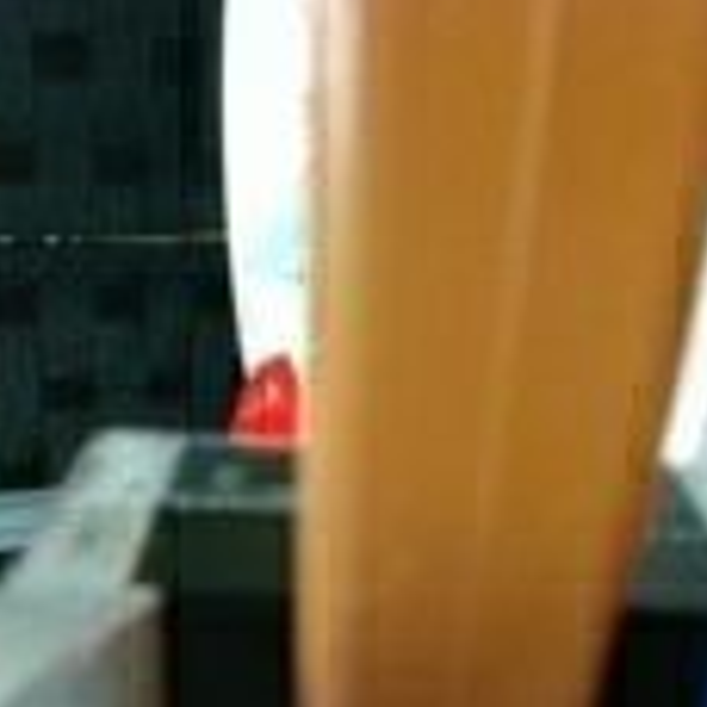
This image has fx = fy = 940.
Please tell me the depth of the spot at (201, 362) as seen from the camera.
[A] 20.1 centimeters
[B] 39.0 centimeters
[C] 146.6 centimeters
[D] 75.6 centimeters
D
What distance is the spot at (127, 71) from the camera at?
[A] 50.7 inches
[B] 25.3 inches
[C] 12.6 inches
B
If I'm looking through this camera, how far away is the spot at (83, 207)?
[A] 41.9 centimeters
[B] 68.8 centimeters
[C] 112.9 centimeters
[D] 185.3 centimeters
B
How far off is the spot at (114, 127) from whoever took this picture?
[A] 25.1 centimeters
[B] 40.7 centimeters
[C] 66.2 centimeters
C
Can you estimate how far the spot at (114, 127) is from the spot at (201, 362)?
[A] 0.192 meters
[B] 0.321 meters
A
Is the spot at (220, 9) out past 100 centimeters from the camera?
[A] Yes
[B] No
B
